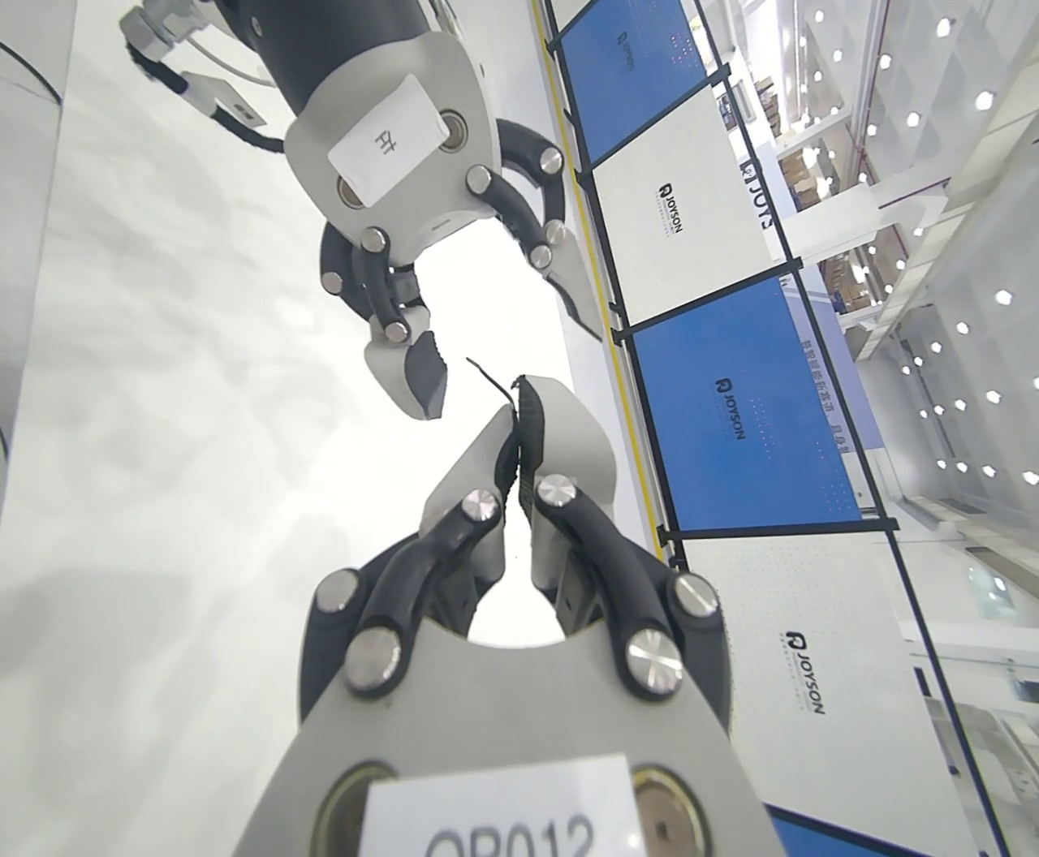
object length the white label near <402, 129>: 1.5 inches
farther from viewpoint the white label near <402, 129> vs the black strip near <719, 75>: the black strip
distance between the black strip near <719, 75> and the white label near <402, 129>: 122.2 inches
